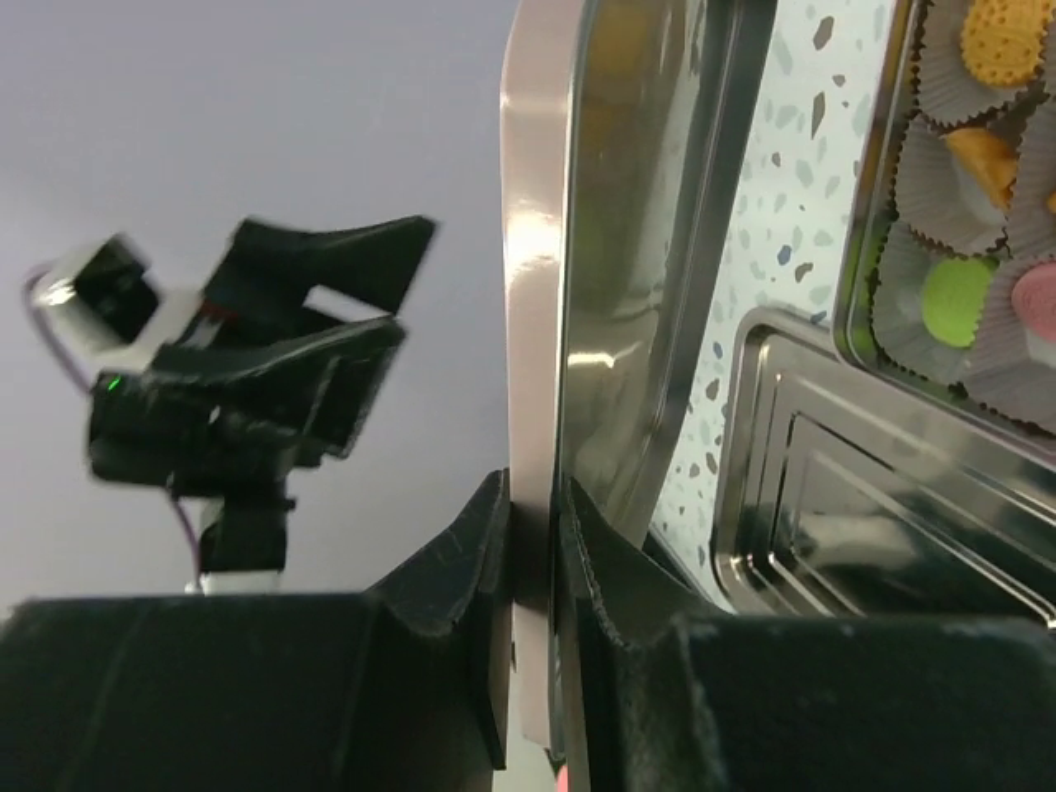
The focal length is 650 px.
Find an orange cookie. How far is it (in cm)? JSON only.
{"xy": [987, 157], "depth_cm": 26.5}
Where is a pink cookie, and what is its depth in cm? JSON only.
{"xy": [1028, 292], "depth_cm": 26.0}
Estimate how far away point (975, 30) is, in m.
0.277
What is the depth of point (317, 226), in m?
0.716
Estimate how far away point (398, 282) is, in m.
0.365
